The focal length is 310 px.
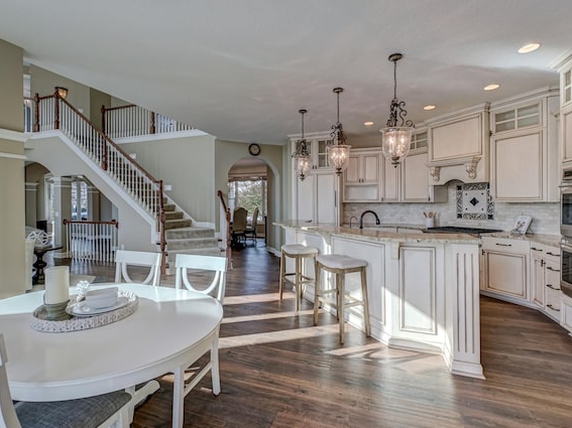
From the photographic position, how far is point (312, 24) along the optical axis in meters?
2.33

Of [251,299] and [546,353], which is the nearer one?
[546,353]

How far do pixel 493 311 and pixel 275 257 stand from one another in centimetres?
454

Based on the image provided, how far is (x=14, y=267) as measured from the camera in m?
2.55

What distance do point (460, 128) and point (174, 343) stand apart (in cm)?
479

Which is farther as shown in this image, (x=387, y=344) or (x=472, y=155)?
(x=472, y=155)

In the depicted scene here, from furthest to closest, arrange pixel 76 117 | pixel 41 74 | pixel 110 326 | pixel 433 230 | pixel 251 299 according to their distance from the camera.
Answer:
1. pixel 41 74
2. pixel 76 117
3. pixel 433 230
4. pixel 251 299
5. pixel 110 326

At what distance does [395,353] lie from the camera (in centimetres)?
266

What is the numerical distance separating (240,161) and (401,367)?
836 cm

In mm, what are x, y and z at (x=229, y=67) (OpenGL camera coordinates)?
(-564, 1453, -3067)

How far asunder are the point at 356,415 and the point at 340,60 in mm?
2852

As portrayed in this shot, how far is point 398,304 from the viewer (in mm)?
2786

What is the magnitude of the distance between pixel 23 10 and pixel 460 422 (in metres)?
3.88

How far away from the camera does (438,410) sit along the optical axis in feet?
6.34

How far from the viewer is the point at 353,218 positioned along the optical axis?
6334 mm

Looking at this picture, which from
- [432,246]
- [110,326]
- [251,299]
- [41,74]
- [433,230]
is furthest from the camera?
[41,74]

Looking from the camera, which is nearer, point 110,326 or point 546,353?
point 110,326

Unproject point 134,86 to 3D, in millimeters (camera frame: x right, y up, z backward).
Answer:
(-1758, 1486, -3552)

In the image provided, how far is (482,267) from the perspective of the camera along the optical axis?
4225mm

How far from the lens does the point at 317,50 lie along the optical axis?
273 centimetres

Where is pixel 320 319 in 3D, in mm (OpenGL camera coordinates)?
(375, -1169, -3435)

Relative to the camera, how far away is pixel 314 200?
611cm

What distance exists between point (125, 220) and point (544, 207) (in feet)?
23.1
